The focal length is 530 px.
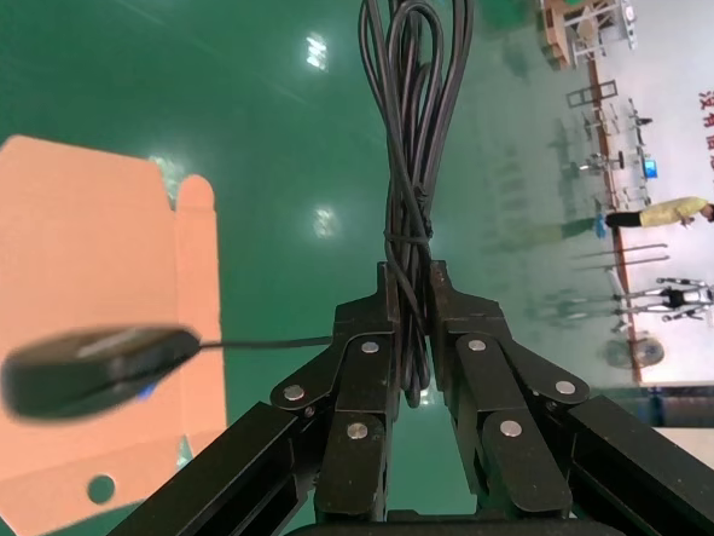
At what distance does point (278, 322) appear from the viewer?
68.6 centimetres

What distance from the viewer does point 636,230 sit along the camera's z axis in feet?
17.90

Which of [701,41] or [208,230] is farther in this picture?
[701,41]

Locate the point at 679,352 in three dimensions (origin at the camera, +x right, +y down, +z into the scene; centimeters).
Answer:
(334.9, 87.7, 528.3)

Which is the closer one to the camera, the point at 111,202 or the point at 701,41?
the point at 111,202

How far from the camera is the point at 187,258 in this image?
1.799 ft

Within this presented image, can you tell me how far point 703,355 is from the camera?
5156 millimetres

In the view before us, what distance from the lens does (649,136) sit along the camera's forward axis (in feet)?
17.62

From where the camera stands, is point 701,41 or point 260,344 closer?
point 260,344

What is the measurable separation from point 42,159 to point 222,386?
27.1 centimetres

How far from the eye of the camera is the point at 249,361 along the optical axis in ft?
2.02

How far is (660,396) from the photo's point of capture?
17.869 ft

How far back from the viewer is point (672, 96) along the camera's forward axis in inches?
206.69

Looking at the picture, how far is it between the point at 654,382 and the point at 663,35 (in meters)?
3.63

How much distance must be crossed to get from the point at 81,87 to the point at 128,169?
151 mm

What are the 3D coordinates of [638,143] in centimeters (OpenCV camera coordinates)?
(296.8, -131.4, 541.5)

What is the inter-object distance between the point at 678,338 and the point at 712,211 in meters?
1.33

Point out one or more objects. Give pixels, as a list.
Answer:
- mouse (96, 368)
